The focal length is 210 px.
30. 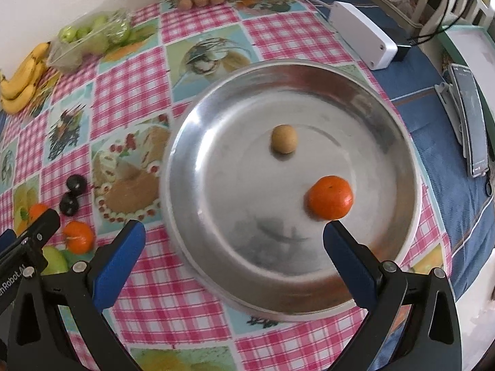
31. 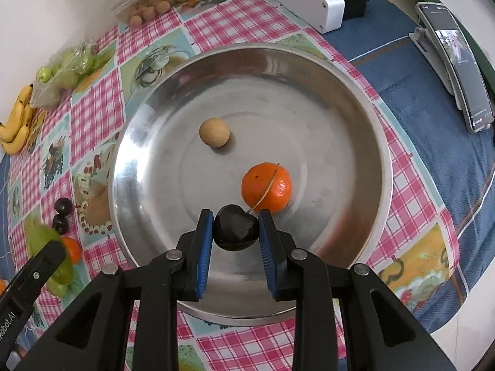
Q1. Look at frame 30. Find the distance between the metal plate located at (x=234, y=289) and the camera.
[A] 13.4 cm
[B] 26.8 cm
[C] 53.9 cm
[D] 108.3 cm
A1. A

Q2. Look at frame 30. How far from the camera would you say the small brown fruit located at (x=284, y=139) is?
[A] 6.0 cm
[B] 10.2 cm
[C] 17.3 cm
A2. C

